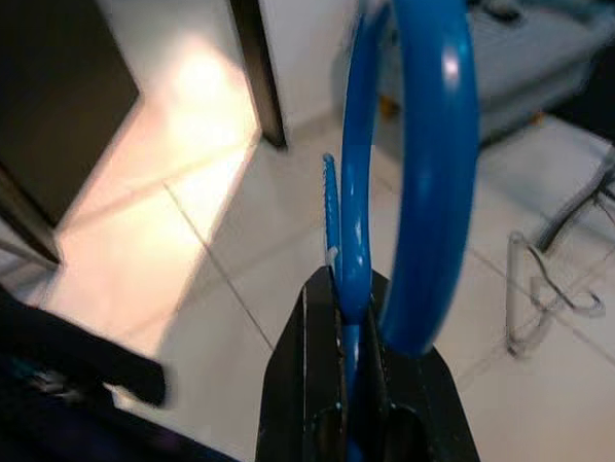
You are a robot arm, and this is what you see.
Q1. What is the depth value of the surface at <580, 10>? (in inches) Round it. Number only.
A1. 34

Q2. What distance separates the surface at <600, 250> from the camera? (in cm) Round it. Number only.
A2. 90

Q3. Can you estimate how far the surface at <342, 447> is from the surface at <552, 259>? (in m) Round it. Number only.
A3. 0.99

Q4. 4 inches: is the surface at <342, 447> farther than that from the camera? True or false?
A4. false

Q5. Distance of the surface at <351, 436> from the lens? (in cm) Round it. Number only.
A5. 7

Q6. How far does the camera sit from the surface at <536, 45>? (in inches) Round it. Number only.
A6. 32

